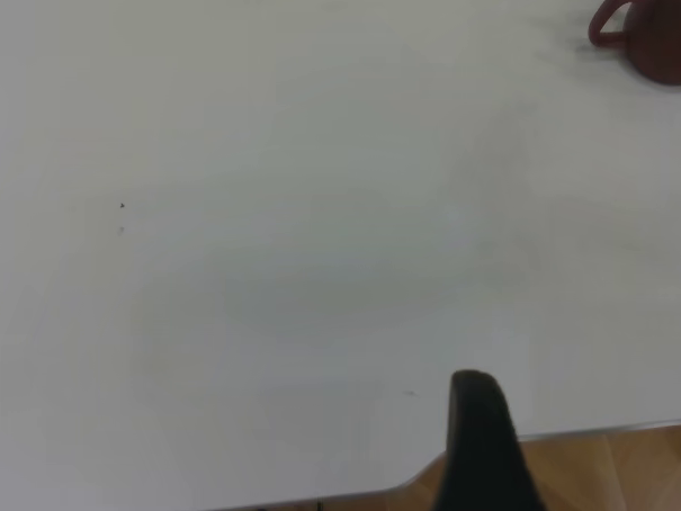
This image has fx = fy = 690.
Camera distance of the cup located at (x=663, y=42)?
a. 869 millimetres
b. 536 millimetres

b

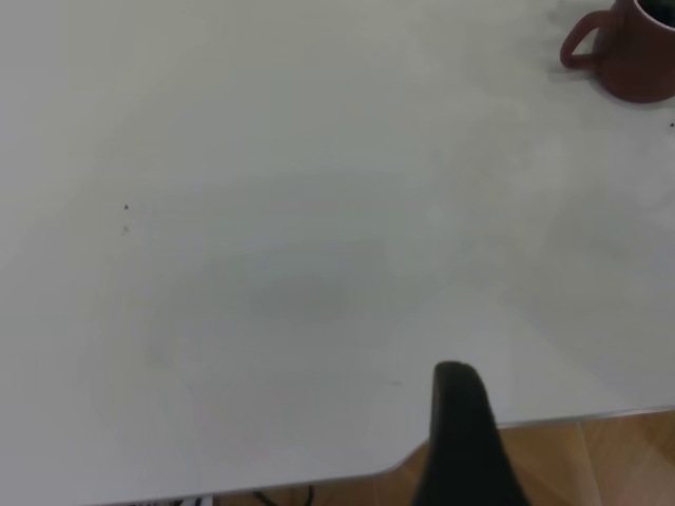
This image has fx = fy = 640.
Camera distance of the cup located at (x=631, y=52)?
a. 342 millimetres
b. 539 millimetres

b

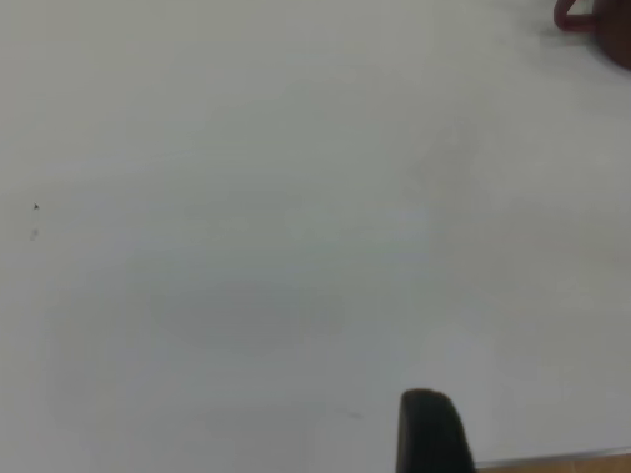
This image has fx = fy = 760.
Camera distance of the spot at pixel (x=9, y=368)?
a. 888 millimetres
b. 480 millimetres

b

